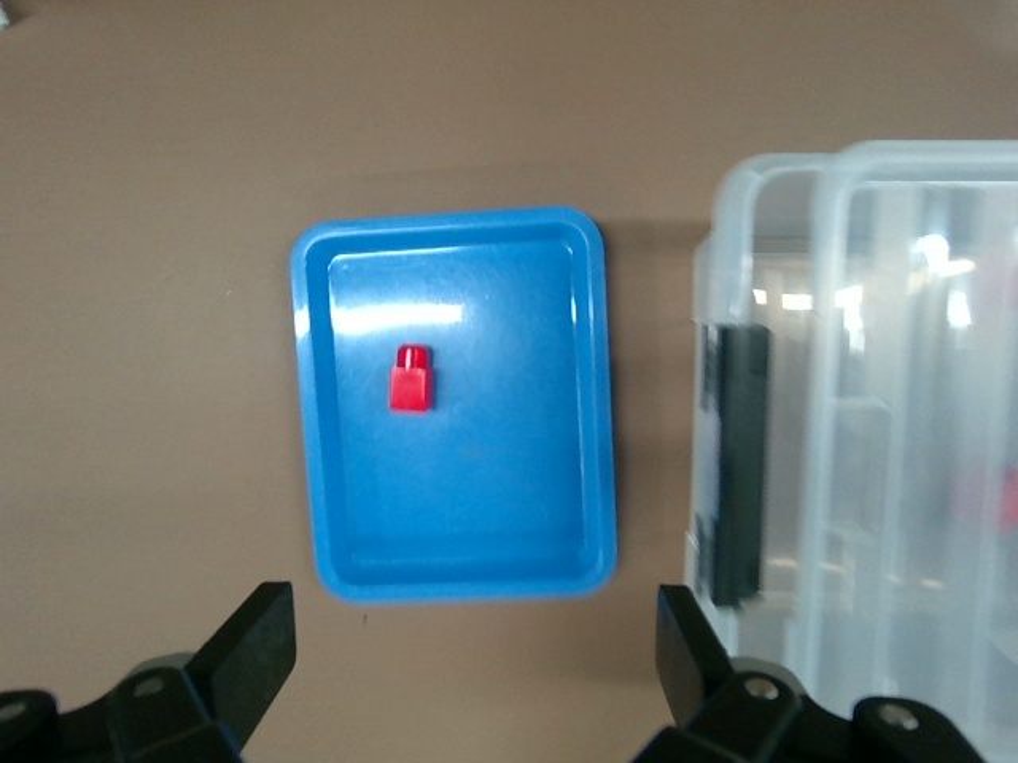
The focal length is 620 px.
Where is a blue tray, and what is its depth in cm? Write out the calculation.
Position in the image: (479, 496)
Edge pixels: (445, 214), (462, 599)
Apparent size = √((462 - 445)² + (599 - 214)²) = 385 px
Real size ≈ 33.0 cm
Distance from the camera = focal length × real size / apparent size = 620 × 33.0 / 385 = 53.1 cm
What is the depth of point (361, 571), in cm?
55.6
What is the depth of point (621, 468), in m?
0.551
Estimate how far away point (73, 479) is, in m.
0.567
